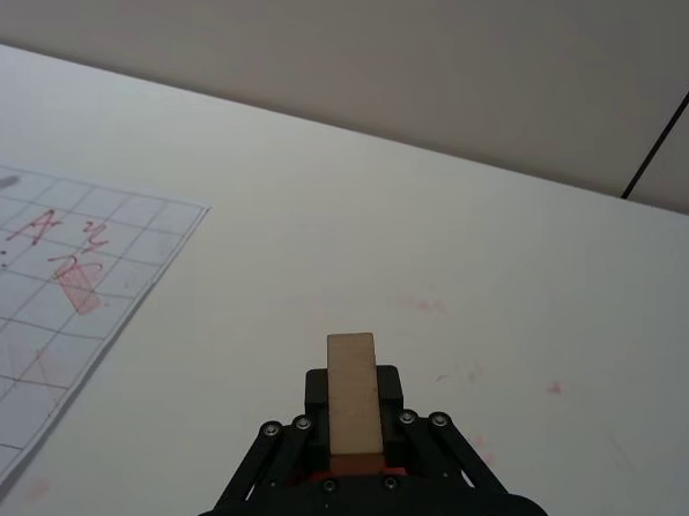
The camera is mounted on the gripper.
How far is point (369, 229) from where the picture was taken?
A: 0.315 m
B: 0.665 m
A: 0.315 m
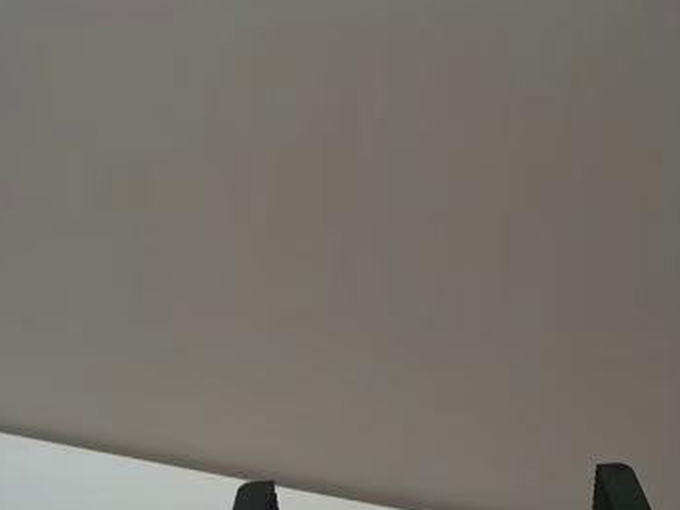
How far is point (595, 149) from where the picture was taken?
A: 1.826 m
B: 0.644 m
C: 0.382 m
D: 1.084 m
C: 0.382 m
